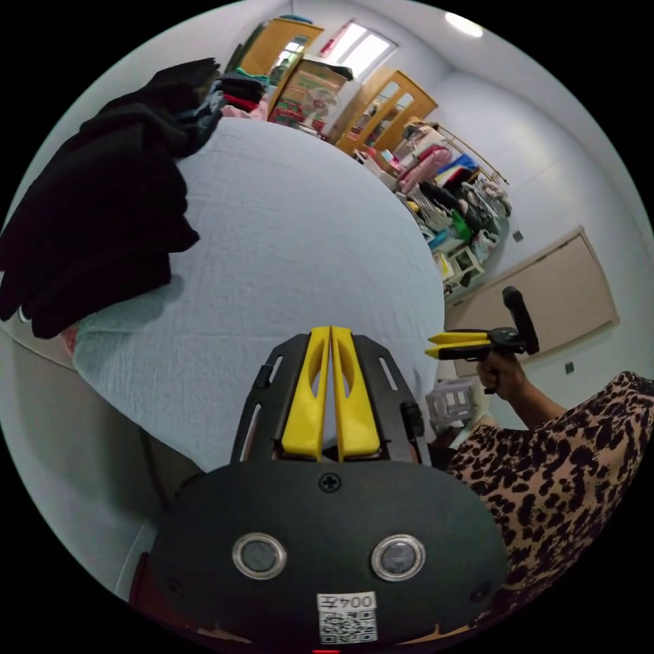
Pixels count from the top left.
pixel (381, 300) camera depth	49.3 cm.
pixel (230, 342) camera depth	27.7 cm.
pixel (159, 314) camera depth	22.7 cm.
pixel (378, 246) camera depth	57.8 cm.
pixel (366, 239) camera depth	55.8 cm.
